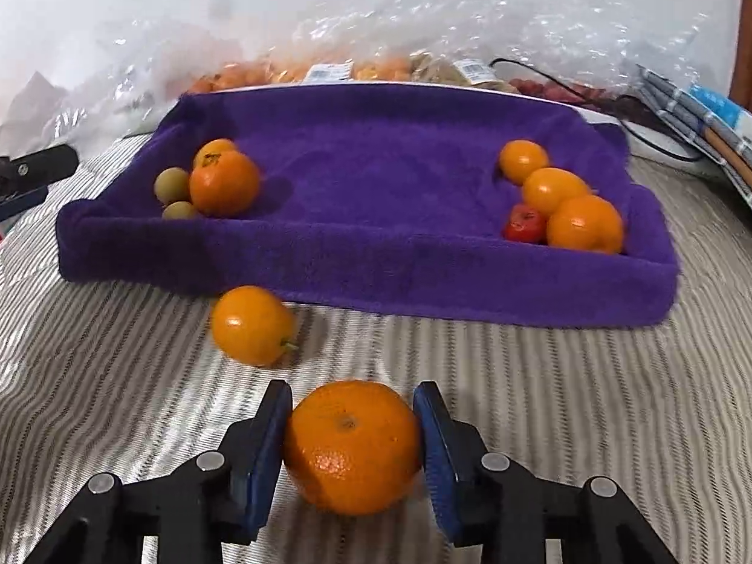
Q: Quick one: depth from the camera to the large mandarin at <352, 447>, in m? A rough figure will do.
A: Roughly 0.09 m.
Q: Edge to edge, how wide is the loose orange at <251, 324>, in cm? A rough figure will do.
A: Somewhere near 3 cm.
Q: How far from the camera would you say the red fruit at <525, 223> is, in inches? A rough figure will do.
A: About 6 in from the camera.
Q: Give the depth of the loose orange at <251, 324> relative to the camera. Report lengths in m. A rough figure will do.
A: Roughly 0.13 m from the viewpoint.
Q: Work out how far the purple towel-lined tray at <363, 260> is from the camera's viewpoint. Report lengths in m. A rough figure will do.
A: The camera is 0.15 m from the purple towel-lined tray at <363, 260>.
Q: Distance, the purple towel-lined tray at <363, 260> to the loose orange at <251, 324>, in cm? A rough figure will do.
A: ~5 cm
